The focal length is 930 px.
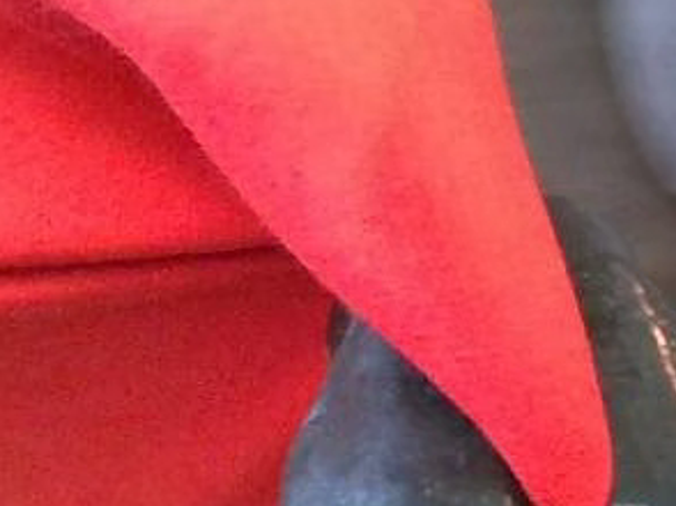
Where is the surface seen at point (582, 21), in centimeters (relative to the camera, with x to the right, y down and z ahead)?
(9.6, -9.1, 35.9)

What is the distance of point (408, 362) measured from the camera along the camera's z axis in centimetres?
6.2

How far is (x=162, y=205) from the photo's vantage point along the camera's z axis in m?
0.082

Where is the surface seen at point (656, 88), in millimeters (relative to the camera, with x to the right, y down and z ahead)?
(118, -61, 339)

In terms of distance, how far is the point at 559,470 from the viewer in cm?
5.5

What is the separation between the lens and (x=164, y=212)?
0.269 feet

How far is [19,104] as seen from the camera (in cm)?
8.3

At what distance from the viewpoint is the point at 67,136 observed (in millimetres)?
83

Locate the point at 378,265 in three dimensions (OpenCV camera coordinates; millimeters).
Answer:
(2, 1, 58)

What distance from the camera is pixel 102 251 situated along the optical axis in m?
0.083

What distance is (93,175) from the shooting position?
0.271 ft

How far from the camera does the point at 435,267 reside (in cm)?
5.7
